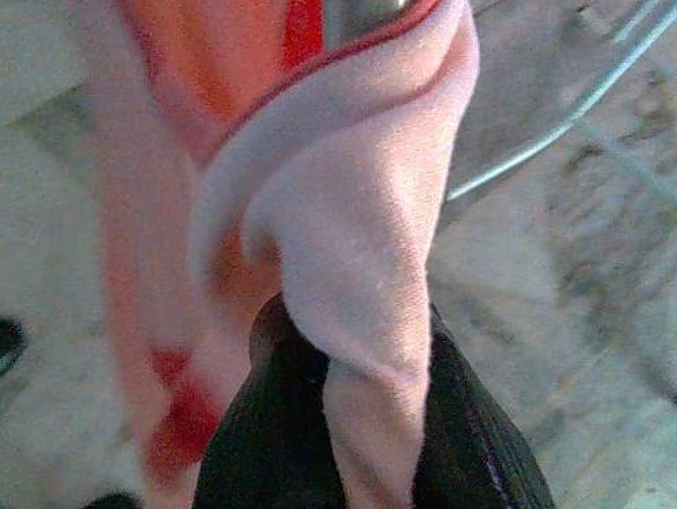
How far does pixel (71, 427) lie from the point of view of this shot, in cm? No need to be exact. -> approx. 67 centimeters
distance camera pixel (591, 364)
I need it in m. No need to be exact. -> approx. 0.85 meters
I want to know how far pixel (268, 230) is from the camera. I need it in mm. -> approx. 68 millimeters
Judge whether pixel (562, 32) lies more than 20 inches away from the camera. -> yes
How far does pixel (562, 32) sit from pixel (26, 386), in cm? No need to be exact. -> approx. 110 centimeters
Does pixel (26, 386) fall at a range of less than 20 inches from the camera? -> no
